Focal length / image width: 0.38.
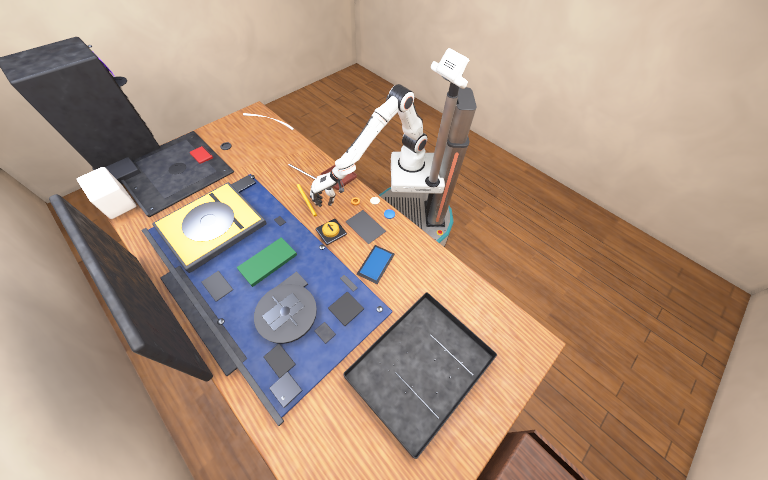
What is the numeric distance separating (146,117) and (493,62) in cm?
311.2

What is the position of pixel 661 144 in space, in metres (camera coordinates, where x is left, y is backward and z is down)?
(-1.999, -2.255, -0.688)

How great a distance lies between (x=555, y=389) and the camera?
197.4cm

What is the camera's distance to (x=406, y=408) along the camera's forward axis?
1244mm

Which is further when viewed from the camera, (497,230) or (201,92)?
(201,92)

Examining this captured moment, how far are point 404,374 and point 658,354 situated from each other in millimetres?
1958

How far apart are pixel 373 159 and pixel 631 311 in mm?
2449

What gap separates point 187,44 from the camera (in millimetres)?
2652

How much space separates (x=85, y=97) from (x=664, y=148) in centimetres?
360.3

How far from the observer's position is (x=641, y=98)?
218.6 centimetres

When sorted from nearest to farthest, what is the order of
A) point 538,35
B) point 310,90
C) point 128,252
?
point 128,252 → point 538,35 → point 310,90

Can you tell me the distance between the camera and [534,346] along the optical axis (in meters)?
1.40

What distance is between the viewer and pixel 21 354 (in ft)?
4.02

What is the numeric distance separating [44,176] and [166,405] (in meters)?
2.17

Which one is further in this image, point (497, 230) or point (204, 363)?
point (497, 230)

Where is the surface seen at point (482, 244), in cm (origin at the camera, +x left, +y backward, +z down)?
(-80.7, -256.4, 3.7)

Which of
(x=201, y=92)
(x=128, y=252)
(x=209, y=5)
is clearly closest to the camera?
(x=128, y=252)

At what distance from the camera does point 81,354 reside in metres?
1.57

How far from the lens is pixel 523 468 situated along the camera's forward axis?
110.2 centimetres

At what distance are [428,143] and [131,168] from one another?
2.46 meters

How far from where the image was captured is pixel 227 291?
147.1 cm

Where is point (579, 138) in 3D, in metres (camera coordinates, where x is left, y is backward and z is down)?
(-1.645, -2.635, -0.854)

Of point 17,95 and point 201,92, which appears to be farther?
point 201,92
